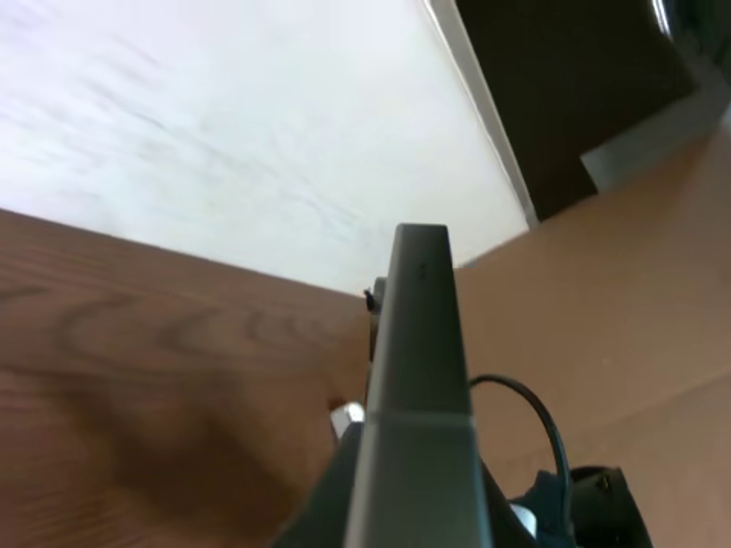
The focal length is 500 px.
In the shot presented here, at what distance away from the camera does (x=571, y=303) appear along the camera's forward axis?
3.186 ft

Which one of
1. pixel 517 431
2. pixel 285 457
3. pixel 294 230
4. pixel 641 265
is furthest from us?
pixel 517 431

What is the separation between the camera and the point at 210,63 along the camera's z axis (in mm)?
352

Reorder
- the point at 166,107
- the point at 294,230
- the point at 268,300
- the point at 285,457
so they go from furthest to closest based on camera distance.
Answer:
the point at 268,300 > the point at 294,230 > the point at 285,457 > the point at 166,107

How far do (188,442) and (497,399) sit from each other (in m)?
0.71

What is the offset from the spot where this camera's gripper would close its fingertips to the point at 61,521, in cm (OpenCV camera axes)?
(-20.2, 12.5, 23.7)

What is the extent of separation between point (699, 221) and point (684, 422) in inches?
14.80

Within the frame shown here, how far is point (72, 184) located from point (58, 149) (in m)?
0.04

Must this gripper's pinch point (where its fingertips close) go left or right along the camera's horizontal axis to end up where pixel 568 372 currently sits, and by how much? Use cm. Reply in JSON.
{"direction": "right", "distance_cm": 39.7}

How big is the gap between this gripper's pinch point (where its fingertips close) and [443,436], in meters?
0.03

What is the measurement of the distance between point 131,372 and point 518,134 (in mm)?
622

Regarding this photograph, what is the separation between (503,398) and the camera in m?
1.01

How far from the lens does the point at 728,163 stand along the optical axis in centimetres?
88.2

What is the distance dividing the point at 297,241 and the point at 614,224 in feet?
2.18

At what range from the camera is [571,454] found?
91.6 cm

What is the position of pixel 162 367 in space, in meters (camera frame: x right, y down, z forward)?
(-0.185, 0.086, 0.470)

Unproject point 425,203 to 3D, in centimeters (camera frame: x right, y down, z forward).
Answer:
(8.9, -10.3, 71.6)

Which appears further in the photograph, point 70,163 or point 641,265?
point 641,265

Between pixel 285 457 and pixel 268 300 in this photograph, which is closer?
pixel 285 457

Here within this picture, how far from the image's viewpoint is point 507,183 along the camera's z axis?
77.4 cm

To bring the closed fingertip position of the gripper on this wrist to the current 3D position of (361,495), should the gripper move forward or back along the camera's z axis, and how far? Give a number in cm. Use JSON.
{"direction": "back", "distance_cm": 3.5}

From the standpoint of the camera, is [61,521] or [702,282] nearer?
[61,521]

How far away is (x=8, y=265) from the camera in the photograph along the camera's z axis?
1.273 ft

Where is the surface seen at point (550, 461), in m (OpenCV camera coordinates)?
(0.364, 0.370, 0.939)

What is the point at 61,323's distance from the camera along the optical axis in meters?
0.40

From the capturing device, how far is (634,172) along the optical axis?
0.96 metres

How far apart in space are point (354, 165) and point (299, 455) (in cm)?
34.0
